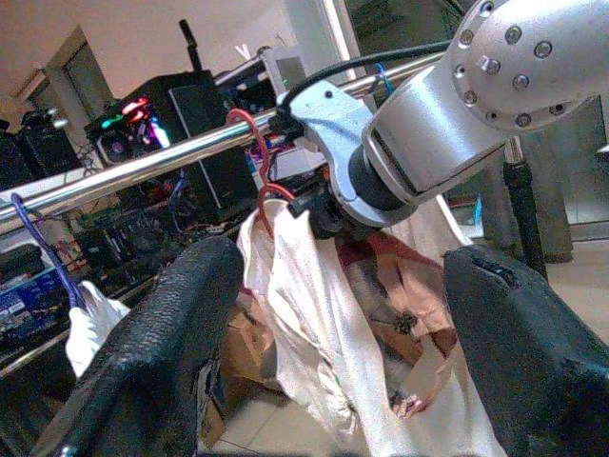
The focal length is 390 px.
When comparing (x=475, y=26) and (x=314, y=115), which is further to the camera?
(x=314, y=115)

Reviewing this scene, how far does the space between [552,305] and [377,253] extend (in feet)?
0.888

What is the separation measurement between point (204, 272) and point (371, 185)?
0.162 m

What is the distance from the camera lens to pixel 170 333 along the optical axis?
0.064 metres

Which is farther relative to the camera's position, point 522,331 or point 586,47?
point 586,47

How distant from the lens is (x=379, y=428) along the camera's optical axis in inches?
12.27

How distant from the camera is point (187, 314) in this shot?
0.068 metres

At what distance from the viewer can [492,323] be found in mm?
79

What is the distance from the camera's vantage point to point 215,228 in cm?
100.1

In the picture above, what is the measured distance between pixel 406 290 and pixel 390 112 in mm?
184

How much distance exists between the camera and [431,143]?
18.4cm

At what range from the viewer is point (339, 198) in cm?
23.7

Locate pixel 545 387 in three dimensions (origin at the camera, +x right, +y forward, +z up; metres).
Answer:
(0.039, 0.062, -0.026)

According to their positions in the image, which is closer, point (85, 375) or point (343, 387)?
point (85, 375)

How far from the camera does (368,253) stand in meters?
0.341

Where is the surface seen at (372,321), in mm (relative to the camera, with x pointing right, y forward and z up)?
(58, 342, -81)

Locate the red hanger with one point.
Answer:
[262,182]

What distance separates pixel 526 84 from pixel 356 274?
0.223 m
